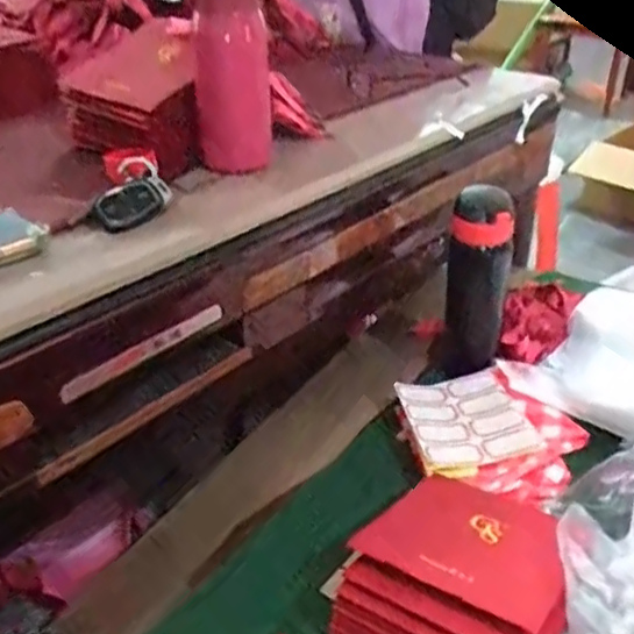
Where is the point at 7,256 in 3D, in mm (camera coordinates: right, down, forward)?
(-212, -42, 494)

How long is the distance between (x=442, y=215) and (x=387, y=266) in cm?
9.6

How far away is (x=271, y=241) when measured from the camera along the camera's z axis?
1.978 feet

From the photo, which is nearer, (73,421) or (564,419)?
(73,421)

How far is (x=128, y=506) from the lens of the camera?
0.60 meters

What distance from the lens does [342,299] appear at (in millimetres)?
708

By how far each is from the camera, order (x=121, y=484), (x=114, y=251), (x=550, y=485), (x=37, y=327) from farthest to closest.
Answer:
(x=550, y=485) → (x=121, y=484) → (x=114, y=251) → (x=37, y=327)

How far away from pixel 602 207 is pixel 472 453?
1.65 meters

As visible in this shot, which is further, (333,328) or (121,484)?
(333,328)

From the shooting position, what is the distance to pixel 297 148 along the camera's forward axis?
27.84 inches

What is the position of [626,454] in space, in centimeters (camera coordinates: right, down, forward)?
(25.8, 11.4, 60.0)

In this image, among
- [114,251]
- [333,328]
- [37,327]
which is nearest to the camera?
[37,327]

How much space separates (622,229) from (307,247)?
1.74 metres

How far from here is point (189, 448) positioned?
620 mm

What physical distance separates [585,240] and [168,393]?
1844 mm

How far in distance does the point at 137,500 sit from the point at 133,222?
23.3 cm

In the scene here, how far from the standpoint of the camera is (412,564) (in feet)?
1.61

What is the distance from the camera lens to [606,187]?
6.809ft

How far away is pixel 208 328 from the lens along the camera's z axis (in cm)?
57.0

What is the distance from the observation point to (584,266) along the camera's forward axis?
2161mm

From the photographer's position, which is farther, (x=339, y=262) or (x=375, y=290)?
(x=375, y=290)

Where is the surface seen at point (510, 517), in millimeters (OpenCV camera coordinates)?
(151, 157, 564)

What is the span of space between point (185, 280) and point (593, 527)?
0.36 metres
